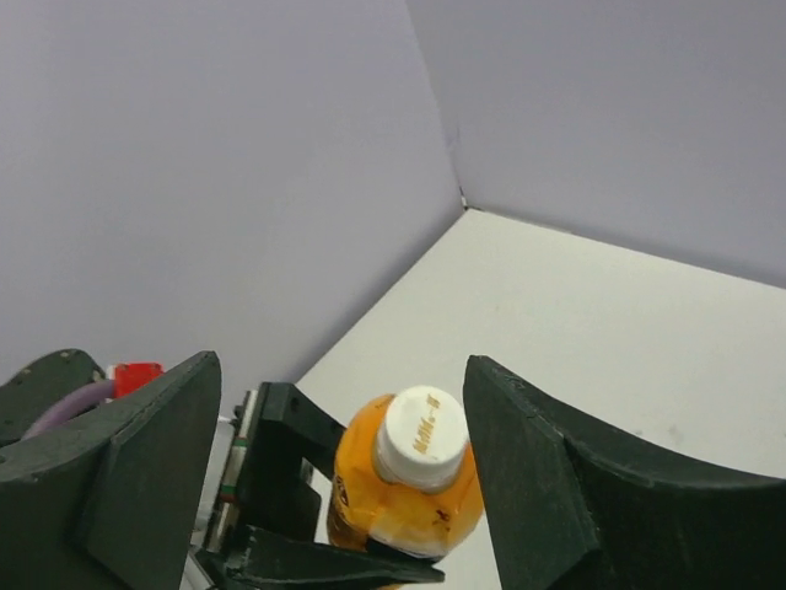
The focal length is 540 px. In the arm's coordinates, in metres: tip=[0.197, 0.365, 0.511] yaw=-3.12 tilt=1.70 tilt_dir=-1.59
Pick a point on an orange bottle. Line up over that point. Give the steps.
Orange bottle: pixel (407, 504)
Spot straight below the gripper: (394, 453)
Offset right in the picture ~ -0.005 m, ignoring height (the point only appears right of the landing spot because of the viewpoint)
Offset up in the picture ~ -0.003 m
Picture right, in the arm's axes = (cos(yaw), sin(yaw)) = (cos(-3.12), sin(-3.12)) = (-1.000, -0.022)
Picture up, in the arm's axes = (-sin(yaw), cos(yaw)) = (0.022, -1.000)
Move = offset right * picture right + offset up * picture up = -0.005 * (-1.000, -0.022) + (-0.003) * (0.022, -1.000) = (0.005, 0.003) m
New position = tip + move = (0.197, 0.365) + (0.005, 0.003) = (0.202, 0.368) m
Distance to move = sqrt(0.005**2 + 0.003**2) = 0.006 m
Lined up before the move (within 0.02 m)? 0.006 < 0.02, so yes
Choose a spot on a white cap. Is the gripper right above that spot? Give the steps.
White cap: pixel (421, 435)
Spot straight below the gripper: (394, 453)
Offset right in the picture ~ 0.011 m
Offset up in the picture ~ 0.004 m
Picture right, in the arm's axes = (cos(yaw), sin(yaw)) = (cos(-3.12), sin(-3.12)) = (-1.000, -0.022)
Picture up, in the arm's axes = (-sin(yaw), cos(yaw)) = (0.022, -1.000)
Move = offset right * picture right + offset up * picture up = 0.011 * (-1.000, -0.022) + 0.004 * (0.022, -1.000) = (-0.011, -0.004) m
New position = tip + move = (0.197, 0.365) + (-0.011, -0.004) = (0.186, 0.361) m
Distance to move = sqrt((-0.011)**2 + (-0.004)**2) = 0.012 m
Lined up (within 0.02 m)? 0.012 < 0.02, so yes
